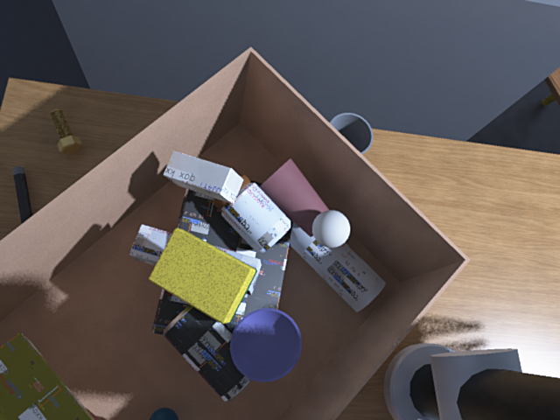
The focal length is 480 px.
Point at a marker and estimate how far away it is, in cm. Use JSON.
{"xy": [22, 193], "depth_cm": 75.0}
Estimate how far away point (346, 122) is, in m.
0.82
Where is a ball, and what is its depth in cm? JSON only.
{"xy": [331, 228], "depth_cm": 63.9}
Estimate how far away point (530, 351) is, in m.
0.82
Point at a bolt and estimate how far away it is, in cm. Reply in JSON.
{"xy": [65, 134], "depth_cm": 77.9}
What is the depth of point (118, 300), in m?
0.74
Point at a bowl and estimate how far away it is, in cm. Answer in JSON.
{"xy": [266, 345], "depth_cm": 60.2}
